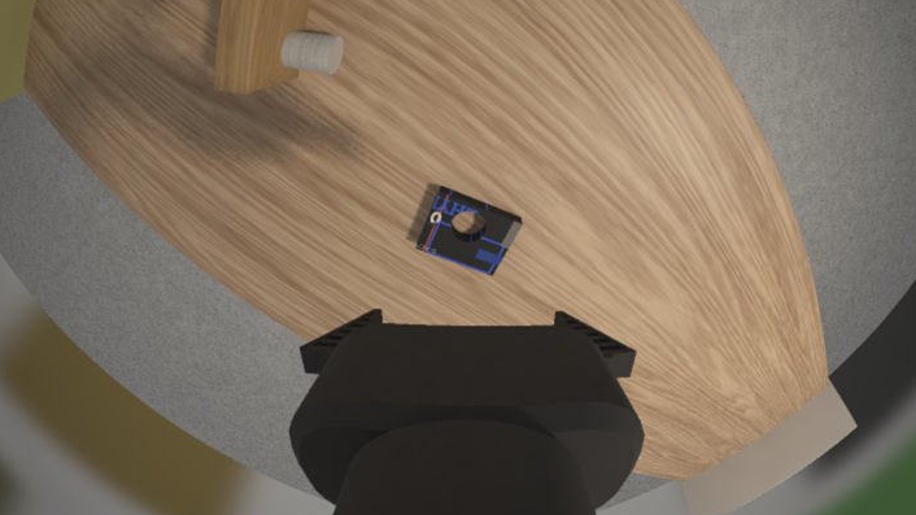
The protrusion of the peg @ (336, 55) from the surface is 42 millimetres.
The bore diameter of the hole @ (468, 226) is 33 millimetres.
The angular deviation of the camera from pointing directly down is 35 deg.
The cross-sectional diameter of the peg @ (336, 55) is 31 millimetres.
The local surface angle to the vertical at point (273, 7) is 0 deg.
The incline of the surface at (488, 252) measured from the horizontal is 0 deg.
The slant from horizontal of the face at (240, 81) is 0 deg.
